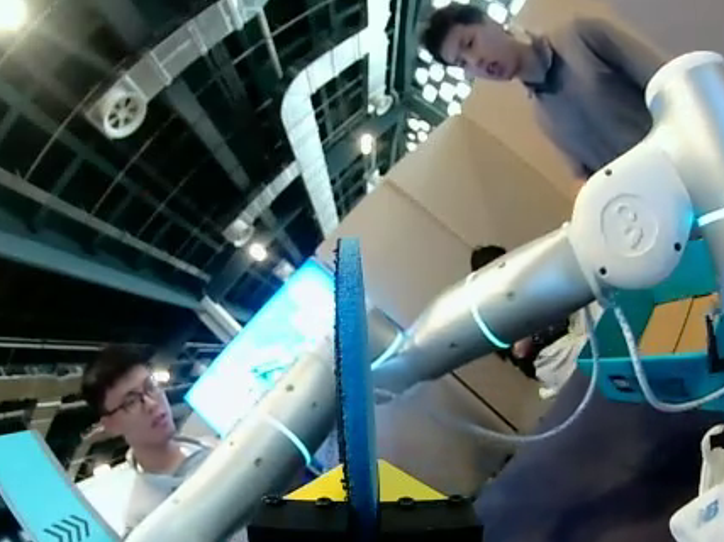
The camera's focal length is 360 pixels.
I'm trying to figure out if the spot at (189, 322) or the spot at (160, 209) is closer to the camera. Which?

the spot at (160, 209)

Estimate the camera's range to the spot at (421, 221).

~213 cm

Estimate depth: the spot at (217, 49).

~442 cm

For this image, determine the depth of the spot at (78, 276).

~445 cm

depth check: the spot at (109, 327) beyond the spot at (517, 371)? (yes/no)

yes

